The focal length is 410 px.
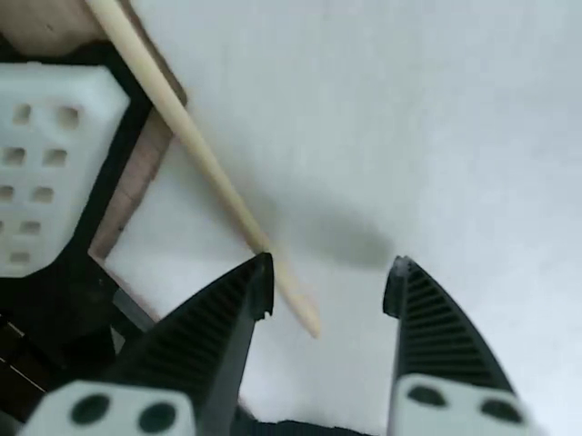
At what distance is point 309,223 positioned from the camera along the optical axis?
0.440ft

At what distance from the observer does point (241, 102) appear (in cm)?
11.6

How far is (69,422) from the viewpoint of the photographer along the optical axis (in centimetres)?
7.1

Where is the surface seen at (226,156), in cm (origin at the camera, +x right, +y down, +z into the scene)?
(-1.8, -1.6, 12.4)

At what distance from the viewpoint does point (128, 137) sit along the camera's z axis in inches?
4.73

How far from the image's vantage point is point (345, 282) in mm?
145

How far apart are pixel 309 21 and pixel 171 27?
36mm

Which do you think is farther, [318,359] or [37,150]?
[318,359]

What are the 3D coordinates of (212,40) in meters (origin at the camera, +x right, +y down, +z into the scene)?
(-0.019, -0.045, 0.108)

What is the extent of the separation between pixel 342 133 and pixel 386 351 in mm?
90

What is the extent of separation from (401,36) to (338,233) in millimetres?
61

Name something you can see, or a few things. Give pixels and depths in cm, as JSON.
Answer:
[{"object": "loose chopstick", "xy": [195, 150], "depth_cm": 12.1}]

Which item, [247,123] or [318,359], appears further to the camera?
[318,359]

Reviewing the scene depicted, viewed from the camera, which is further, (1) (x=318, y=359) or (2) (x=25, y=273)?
(1) (x=318, y=359)

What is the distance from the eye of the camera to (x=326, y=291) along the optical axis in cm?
14.8

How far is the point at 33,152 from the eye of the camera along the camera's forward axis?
0.103 m

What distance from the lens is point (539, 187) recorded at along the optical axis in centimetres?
12.6

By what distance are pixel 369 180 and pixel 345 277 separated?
0.124ft
